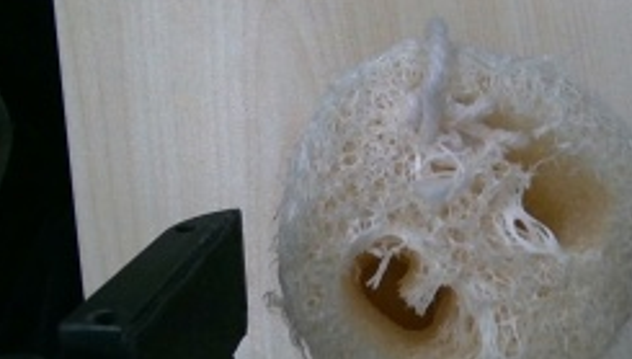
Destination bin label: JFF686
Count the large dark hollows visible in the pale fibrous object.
Two hollows
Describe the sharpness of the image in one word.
Soft
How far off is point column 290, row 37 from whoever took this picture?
around 7.0 inches
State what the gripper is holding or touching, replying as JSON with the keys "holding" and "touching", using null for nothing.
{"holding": null, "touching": null}
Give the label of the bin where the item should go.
Bin JFF686
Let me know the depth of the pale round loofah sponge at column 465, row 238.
around 3.3 inches
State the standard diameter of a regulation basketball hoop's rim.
A regulation basketball rim is 18 inches (about 46 cm) in diameter.
